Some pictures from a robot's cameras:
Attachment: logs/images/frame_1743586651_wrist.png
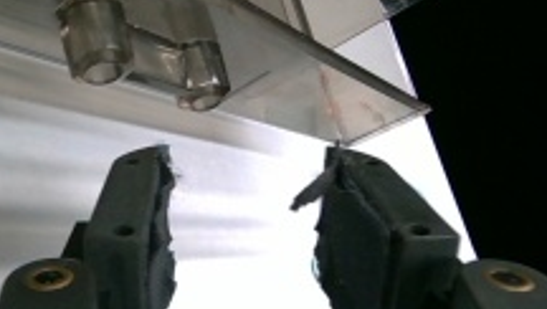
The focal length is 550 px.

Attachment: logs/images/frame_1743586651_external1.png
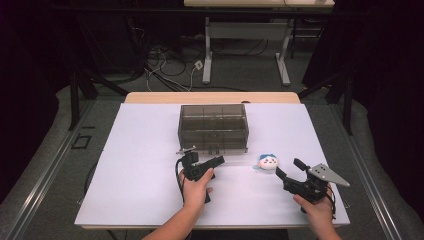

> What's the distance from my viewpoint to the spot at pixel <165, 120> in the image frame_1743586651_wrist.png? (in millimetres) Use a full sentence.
The estimated depth of the spot at pixel <165, 120> in the image frame_1743586651_wrist.png from the camera is 180 millimetres.
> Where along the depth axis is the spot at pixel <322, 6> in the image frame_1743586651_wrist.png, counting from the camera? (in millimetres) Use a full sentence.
The spot at pixel <322, 6> in the image frame_1743586651_wrist.png is at a depth of 186 millimetres.
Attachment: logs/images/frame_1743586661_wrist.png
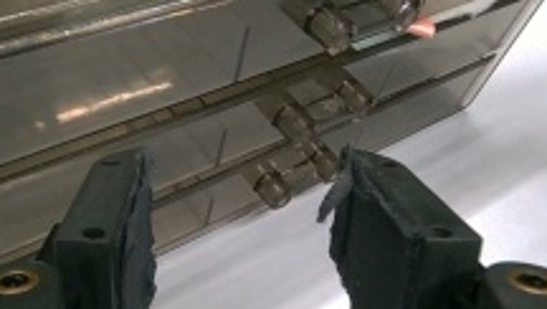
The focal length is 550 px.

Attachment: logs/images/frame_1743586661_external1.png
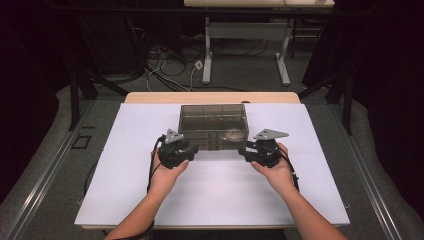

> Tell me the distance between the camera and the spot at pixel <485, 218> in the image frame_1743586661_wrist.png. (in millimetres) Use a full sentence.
The spot at pixel <485, 218> in the image frame_1743586661_wrist.png is at a depth of 237 millimetres.
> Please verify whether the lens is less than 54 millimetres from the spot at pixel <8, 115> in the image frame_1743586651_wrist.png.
no
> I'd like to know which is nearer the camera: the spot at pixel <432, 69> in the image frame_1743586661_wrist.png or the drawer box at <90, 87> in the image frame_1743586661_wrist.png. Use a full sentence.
Between the spot at pixel <432, 69> in the image frame_1743586661_wrist.png and the drawer box at <90, 87> in the image frame_1743586661_wrist.png, the one that comes first in depth is the drawer box at <90, 87> in the image frame_1743586661_wrist.png.
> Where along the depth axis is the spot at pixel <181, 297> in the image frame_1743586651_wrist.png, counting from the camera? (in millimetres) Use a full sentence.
The estimated depth of the spot at pixel <181, 297> in the image frame_1743586651_wrist.png from the camera is 153 millimetres.
